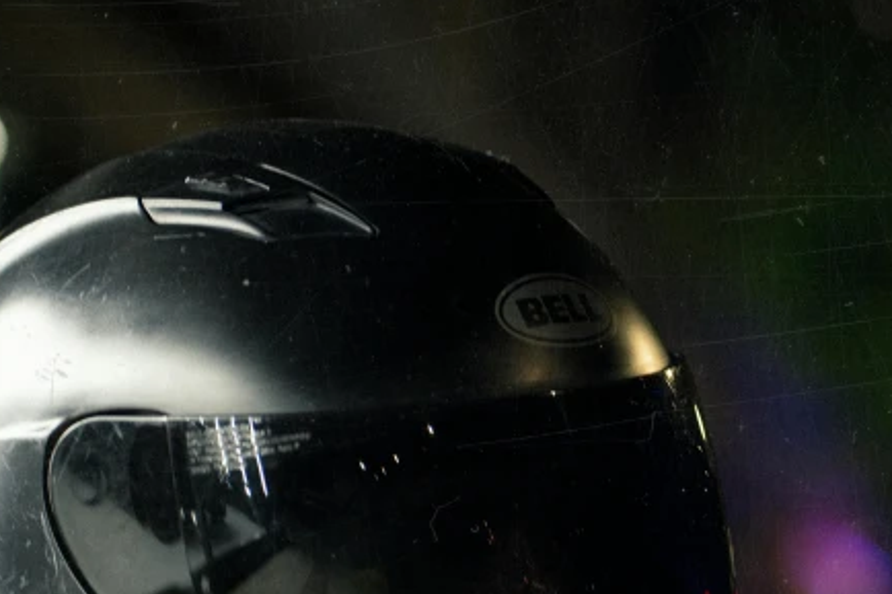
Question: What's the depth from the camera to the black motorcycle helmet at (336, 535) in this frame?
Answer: Close to 28.9 in.

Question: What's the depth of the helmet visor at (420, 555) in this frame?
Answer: Close to 29.0 in.

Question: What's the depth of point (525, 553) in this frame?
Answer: Close to 29.4 in.

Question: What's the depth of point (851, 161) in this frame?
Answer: Close to 29.9 in.

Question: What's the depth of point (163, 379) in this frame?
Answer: Close to 29.3 in.

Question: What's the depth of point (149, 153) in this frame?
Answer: Close to 30.9 in.

